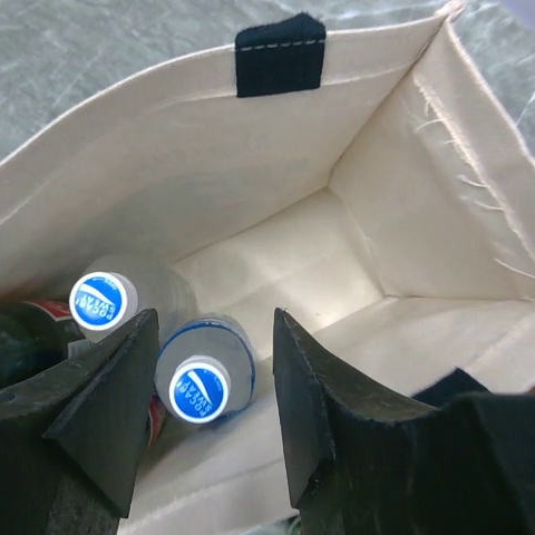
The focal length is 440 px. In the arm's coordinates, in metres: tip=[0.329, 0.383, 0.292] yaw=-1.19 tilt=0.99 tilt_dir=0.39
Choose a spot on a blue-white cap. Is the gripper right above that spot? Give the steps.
Blue-white cap: at (200, 389)
Going straight down, the gripper lands at: (231, 316)
Offset right in the image: about -0.011 m
Offset up in the image: about -0.035 m
Image right, in the arm's axes = (cos(yaw), sin(yaw)) = (cos(-1.19), sin(-1.19)) = (0.372, -0.928)
Image up, in the arm's axes = (-sin(yaw), cos(yaw)) = (0.928, 0.372)
Move = offset right * image right + offset up * image up = -0.011 * (0.372, -0.928) + (-0.035) * (0.928, 0.372) = (-0.037, -0.003) m
Goal = tip + move = (0.329, 0.383) + (-0.037, -0.003) = (0.292, 0.380) m
Length of the move = sqrt((-0.037)^2 + (-0.003)^2) = 0.037 m
Lined up (within 0.02 m)? 0.037 >= 0.02, so no
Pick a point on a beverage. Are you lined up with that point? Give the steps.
Beverage: at (204, 367)
Going straight down, the gripper lands at: (231, 316)
Offset right in the image: about -0.009 m
Offset up in the image: about -0.025 m
Image right, in the arm's axes = (cos(yaw), sin(yaw)) = (cos(-1.19), sin(-1.19)) = (0.372, -0.928)
Image up, in the arm's axes = (-sin(yaw), cos(yaw)) = (0.928, 0.372)
Move = offset right * image right + offset up * image up = -0.009 * (0.372, -0.928) + (-0.025) * (0.928, 0.372) = (-0.027, -0.001) m
Goal = tip + move = (0.329, 0.383) + (-0.027, -0.001) = (0.302, 0.382) m
Length of the move = sqrt((-0.027)^2 + (-0.001)^2) = 0.027 m
Lined up (within 0.02 m)? 0.027 >= 0.02, so no
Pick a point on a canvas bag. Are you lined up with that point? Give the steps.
Canvas bag: at (378, 203)
Going straight down, the gripper lands at: (231, 316)
Offset right in the image: about 0.112 m
Offset up in the image: about 0.083 m
Image right, in the arm's axes = (cos(yaw), sin(yaw)) = (cos(-1.19), sin(-1.19)) = (0.372, -0.928)
Image up, in the arm's axes = (-sin(yaw), cos(yaw)) = (0.928, 0.372)
Move = offset right * image right + offset up * image up = 0.112 * (0.372, -0.928) + 0.083 * (0.928, 0.372) = (0.119, -0.073) m
Goal = tip + move = (0.329, 0.383) + (0.119, -0.073) = (0.448, 0.310) m
Length of the move = sqrt(0.119^2 + (-0.073)^2) = 0.140 m
Lined up (within 0.02 m)? 0.140 >= 0.02, so no
